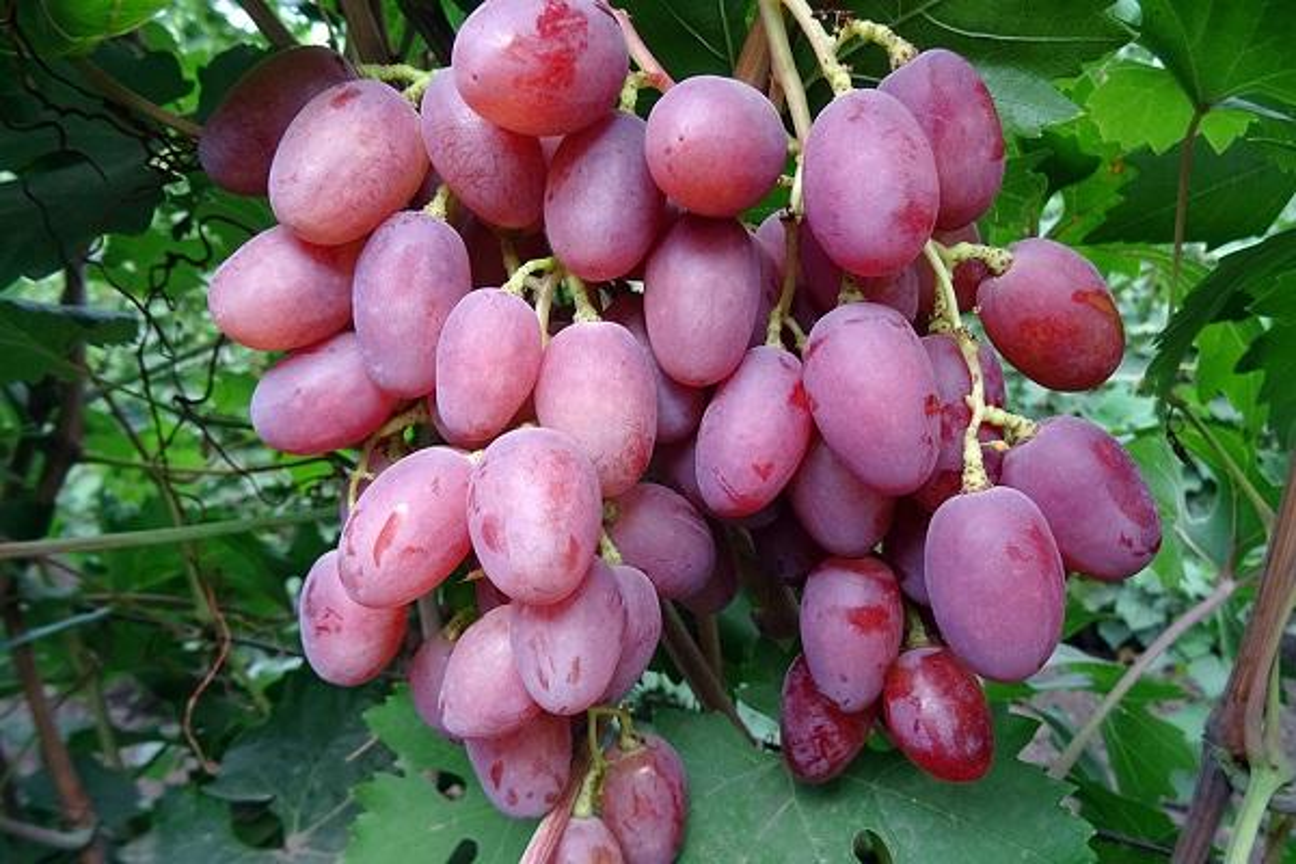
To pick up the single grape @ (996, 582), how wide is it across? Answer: 2.0cm
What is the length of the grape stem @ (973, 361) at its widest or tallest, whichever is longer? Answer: 4.0cm
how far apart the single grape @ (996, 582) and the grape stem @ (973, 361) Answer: 3.6cm
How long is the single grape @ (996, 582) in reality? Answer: 2.8cm
